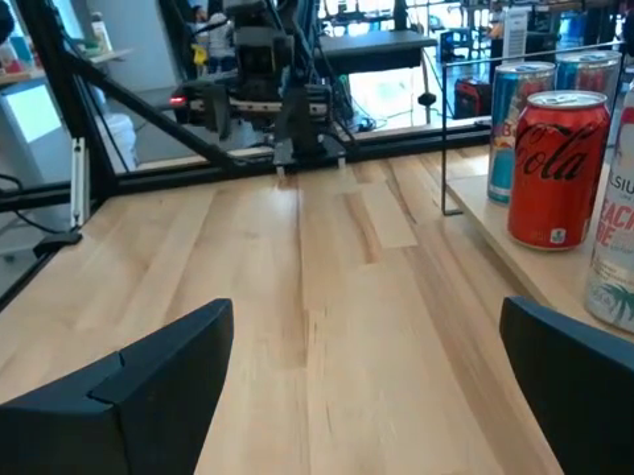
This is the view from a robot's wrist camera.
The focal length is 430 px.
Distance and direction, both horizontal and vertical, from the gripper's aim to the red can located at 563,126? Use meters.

0.157 right, then 0.025 up

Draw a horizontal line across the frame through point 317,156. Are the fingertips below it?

yes

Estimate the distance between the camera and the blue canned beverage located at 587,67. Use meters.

0.395

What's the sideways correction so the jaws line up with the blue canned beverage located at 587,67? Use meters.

0.227 right

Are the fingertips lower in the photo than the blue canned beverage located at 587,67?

yes

